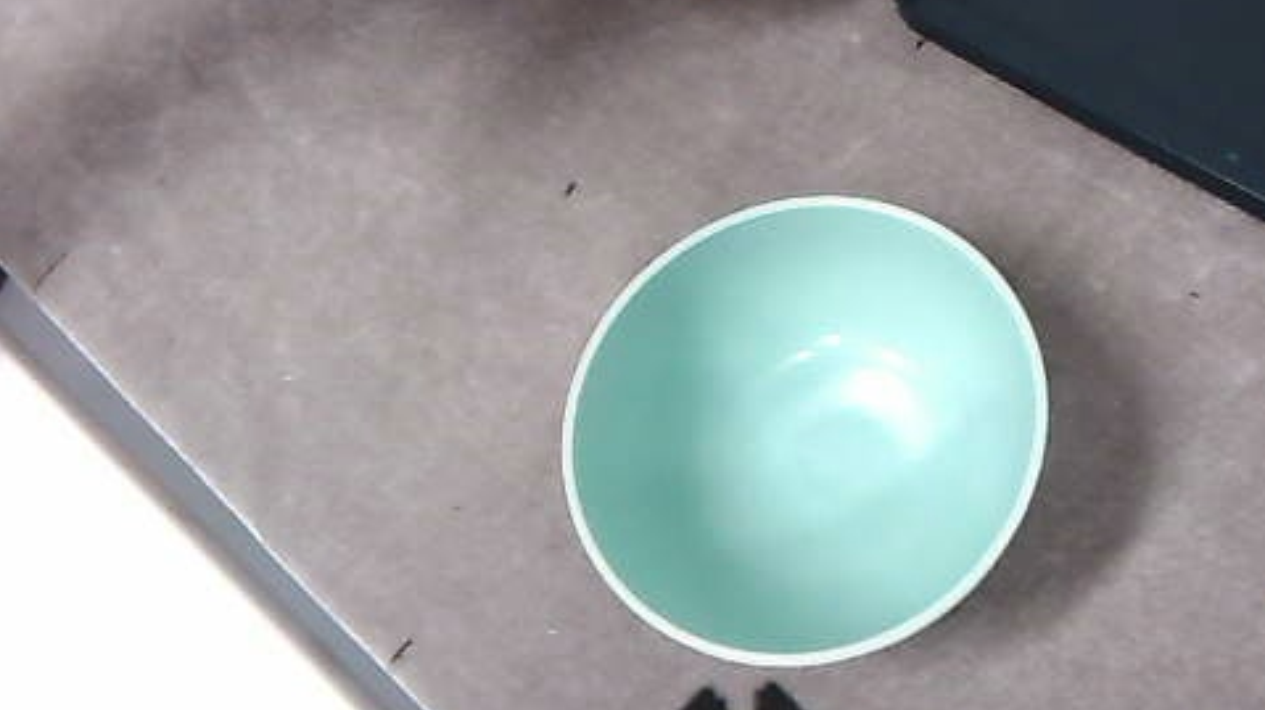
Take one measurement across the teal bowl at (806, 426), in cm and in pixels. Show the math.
True size ≈ 12.2 cm
Edges: (563, 431), (1047, 431)
Size in pixels = 1047 − 563 = 484 px
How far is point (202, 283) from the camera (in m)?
0.431
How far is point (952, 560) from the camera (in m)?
0.302
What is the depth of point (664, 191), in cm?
38.7
